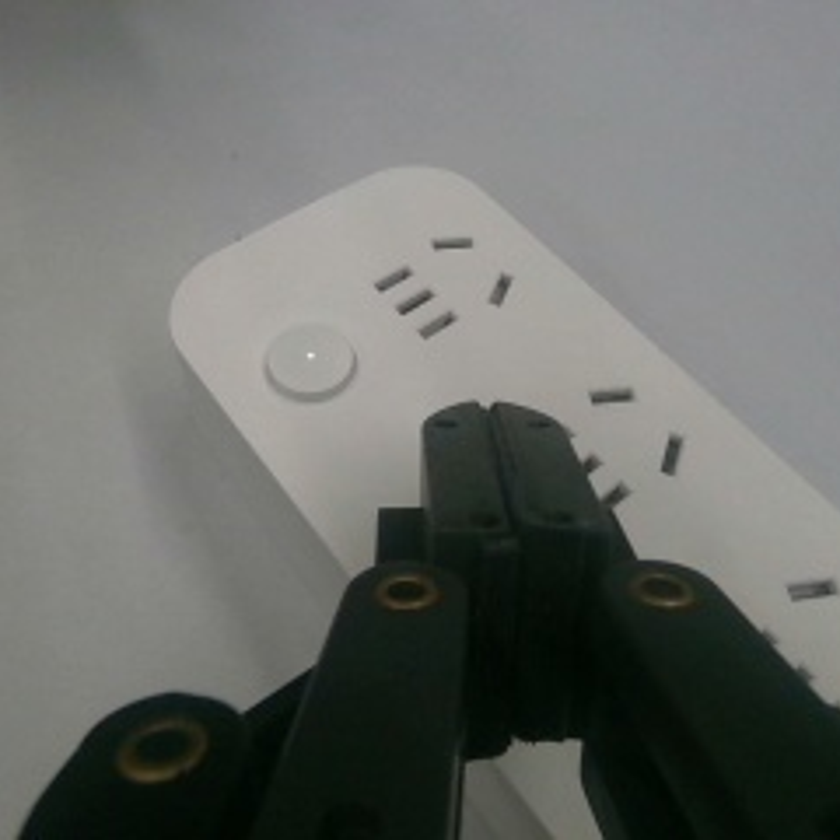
Operator: What gripper opening do I need for the round button, in inches?
Robot: 0.6 in
Operator: What's the distance from my viewpoint to the round button, in inches?
Robot: 5.1 in
